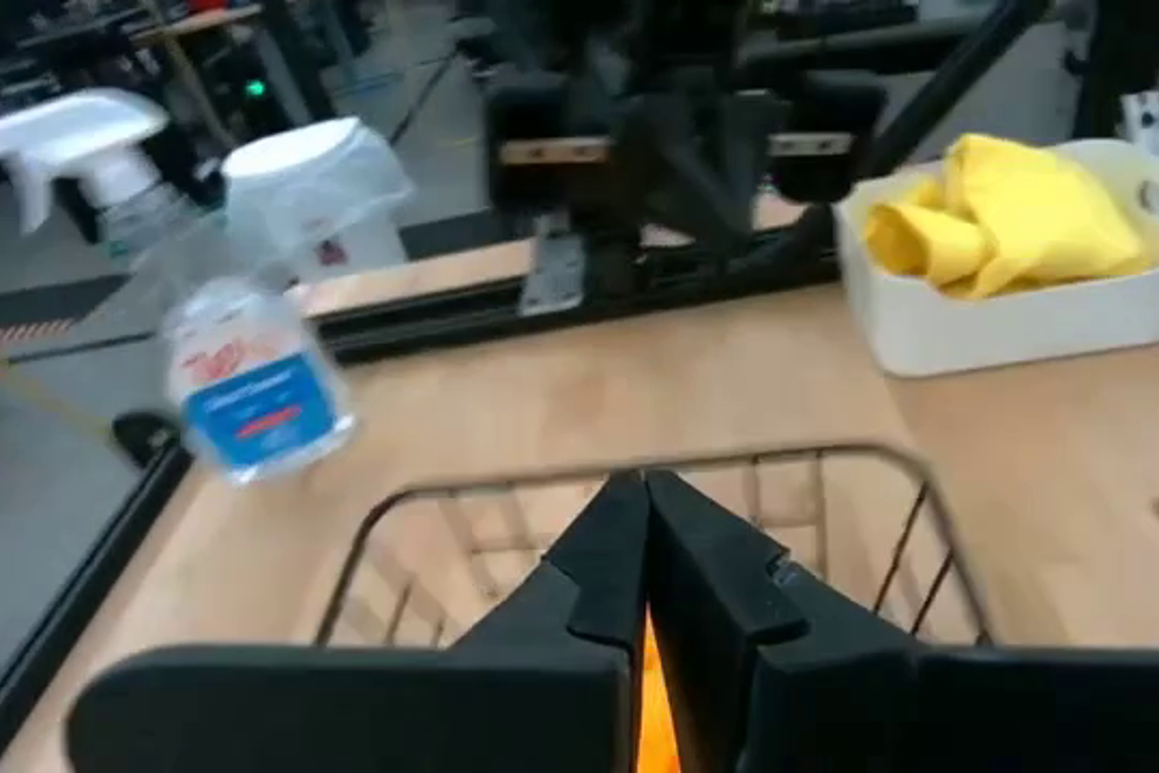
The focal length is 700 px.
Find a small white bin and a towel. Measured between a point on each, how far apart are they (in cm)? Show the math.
Small white bin: pixel (934, 333), depth ≈ 42.7 cm
Towel: pixel (1011, 226), depth ≈ 40.2 cm
Gap across the image ≈ 6.9 cm
Depth gap = 42.7 − 40.2 = 2.5 cm
Total distance = √(gap across the image² + depth gap²) = √(6.9² + 2.5²) = 7.3 cm
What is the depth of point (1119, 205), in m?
0.473
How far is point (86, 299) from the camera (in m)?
3.634
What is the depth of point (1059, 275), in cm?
41.0
